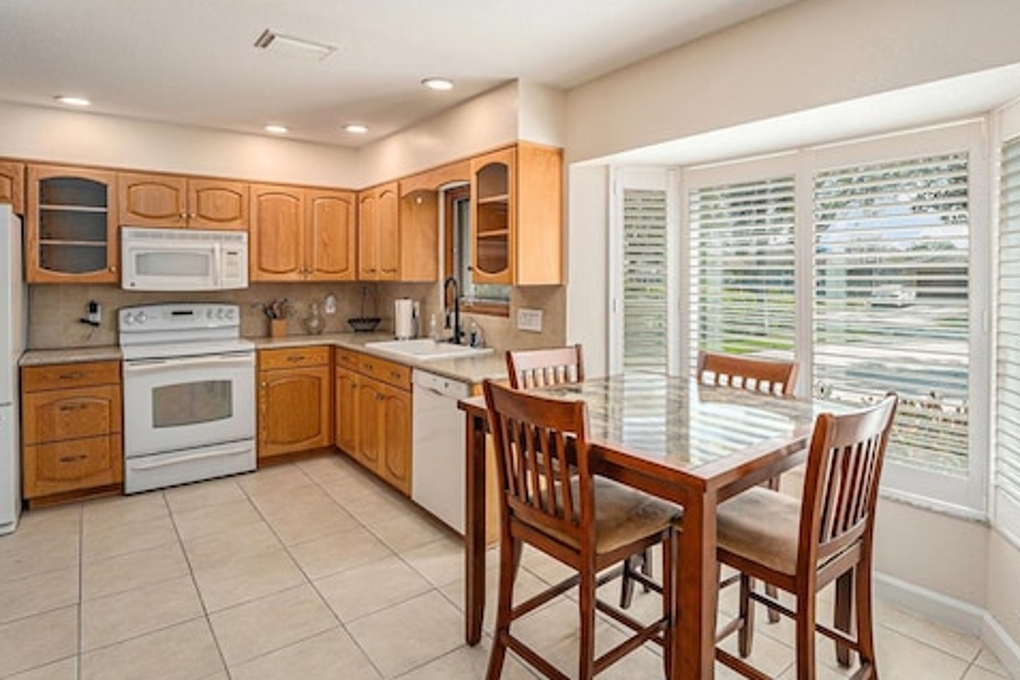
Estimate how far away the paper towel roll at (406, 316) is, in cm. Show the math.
Opposite edges: (405, 298), (405, 340)
Physical size ≈ 32.1 cm
Apparent size = 340 - 298 = 42 px
Focal length ≈ 600 px
Distance from the camera = focal length * physical size / apparent size = 600 * 32.1 / 42 = 458.6 cm
